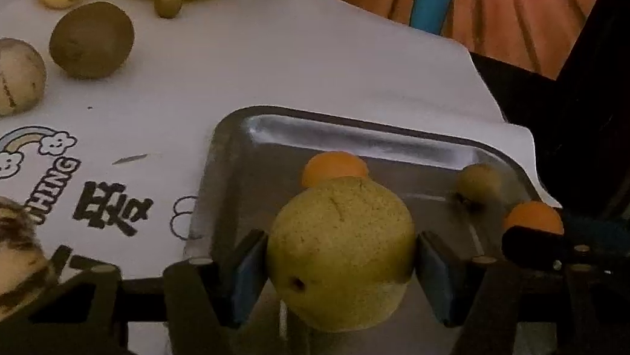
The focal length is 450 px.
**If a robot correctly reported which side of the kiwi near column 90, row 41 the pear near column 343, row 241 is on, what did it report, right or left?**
right

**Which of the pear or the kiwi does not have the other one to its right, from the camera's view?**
the pear

